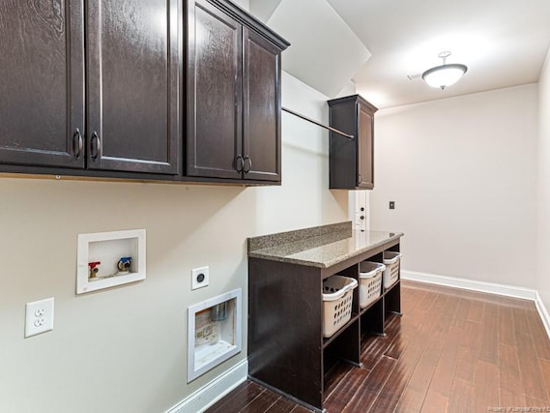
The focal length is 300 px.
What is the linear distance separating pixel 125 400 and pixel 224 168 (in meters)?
1.21

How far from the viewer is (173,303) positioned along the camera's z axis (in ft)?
5.46

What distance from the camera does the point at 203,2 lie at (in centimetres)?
138

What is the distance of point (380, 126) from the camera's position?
4.81 meters

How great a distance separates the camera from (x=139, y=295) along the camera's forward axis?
1.51 m

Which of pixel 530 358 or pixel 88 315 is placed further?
pixel 530 358

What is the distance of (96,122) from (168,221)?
2.29ft

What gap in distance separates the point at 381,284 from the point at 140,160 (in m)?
2.32

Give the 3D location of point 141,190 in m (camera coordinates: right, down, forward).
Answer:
(-0.66, -0.08, 1.50)

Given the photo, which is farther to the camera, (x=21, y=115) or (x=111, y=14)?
(x=111, y=14)

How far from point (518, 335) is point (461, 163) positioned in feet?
7.47

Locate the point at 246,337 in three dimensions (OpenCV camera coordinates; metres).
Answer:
(-0.19, 0.91, 2.12)

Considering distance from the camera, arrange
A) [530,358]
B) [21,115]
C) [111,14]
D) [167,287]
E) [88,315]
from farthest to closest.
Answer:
[530,358] > [167,287] > [88,315] > [111,14] > [21,115]

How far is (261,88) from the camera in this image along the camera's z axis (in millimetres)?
1723

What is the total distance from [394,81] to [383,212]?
200 centimetres

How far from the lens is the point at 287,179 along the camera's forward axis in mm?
2562

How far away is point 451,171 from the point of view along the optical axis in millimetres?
4176

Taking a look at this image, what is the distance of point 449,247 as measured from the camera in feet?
13.8

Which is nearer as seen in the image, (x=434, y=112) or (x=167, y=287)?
(x=167, y=287)

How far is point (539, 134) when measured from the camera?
3.45 m

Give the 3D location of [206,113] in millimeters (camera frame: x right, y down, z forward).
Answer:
(-316, -430, 1404)

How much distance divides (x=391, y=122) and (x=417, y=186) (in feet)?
3.54

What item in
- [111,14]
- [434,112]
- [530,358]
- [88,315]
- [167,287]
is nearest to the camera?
[111,14]
